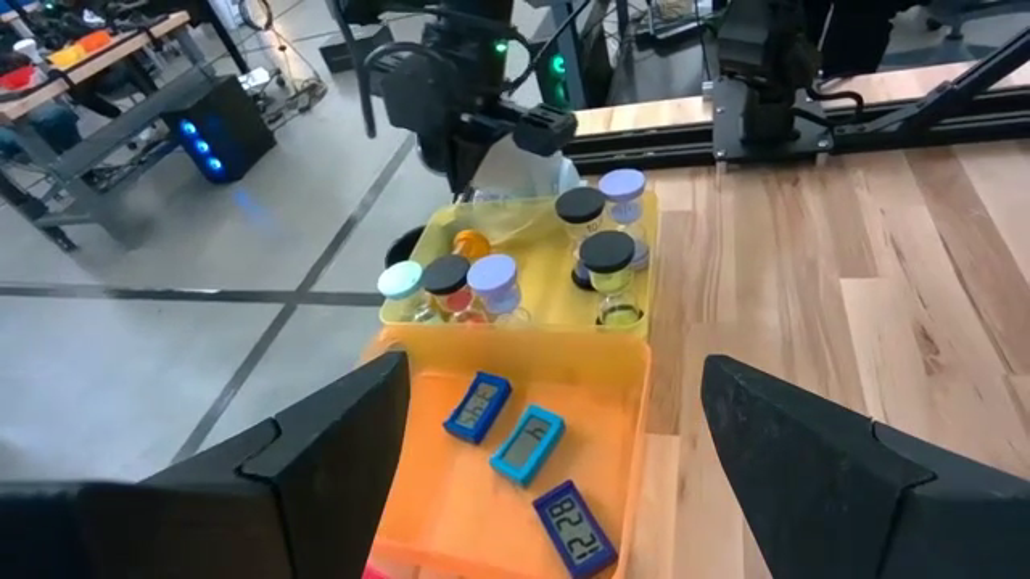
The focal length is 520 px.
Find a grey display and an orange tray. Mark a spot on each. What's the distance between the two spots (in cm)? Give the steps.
Grey display: pixel (517, 455), depth ~ 41.8 cm
Orange tray: pixel (459, 525), depth ~ 40.4 cm
Offset across the image ~ 6.7 cm
Depth offset = 41.8 - 40.4 = 1.4 cm
Straight-line distance = sqrt(offset across the image**2 + depth offset**2) = sqrt(6.7**2 + 1.4**2) = 6.8 cm
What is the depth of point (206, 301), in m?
2.36
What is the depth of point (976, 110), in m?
0.56
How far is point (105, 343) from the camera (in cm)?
233.4
